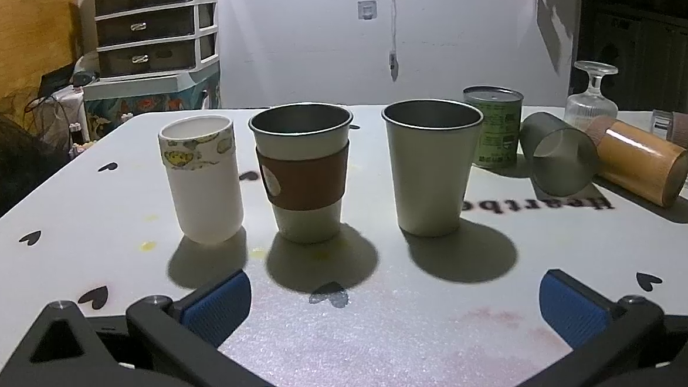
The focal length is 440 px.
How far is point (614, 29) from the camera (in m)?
2.678
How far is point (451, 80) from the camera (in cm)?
135.8
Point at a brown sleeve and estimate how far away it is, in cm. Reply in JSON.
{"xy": [305, 174], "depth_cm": 33.3}
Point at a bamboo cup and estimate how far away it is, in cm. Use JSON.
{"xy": [640, 161], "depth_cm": 42.1}
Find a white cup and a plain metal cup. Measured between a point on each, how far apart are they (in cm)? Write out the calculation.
White cup: pixel (203, 180), depth ~ 32.5 cm
Plain metal cup: pixel (431, 168), depth ~ 34.7 cm
Difference in the image plane ~ 18.3 cm
Depth difference = 34.7 - 32.5 = 2.2 cm
Distance = sqrt(difference in the image plane**2 + depth difference**2) = sqrt(18.3**2 + 2.2**2) = 18.4 cm
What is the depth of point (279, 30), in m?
1.273
